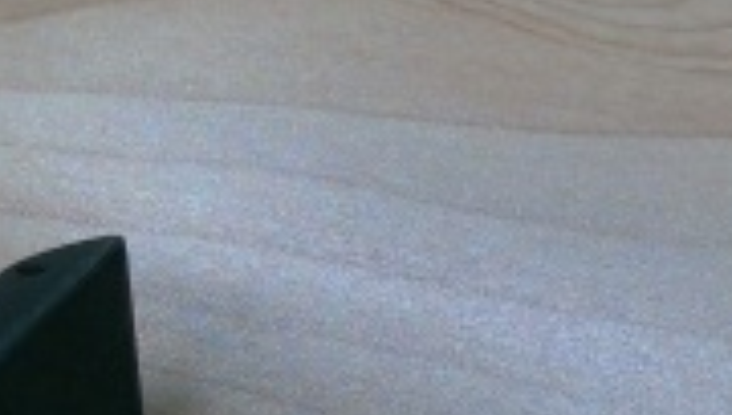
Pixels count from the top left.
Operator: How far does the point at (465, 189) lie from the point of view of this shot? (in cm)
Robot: 14.4
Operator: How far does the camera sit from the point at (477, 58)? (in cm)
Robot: 15.7
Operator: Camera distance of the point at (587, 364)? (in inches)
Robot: 5.1
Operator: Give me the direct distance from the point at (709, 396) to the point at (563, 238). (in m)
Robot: 0.032
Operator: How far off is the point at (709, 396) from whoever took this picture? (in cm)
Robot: 12.5
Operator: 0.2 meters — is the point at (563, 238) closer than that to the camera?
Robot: Yes.
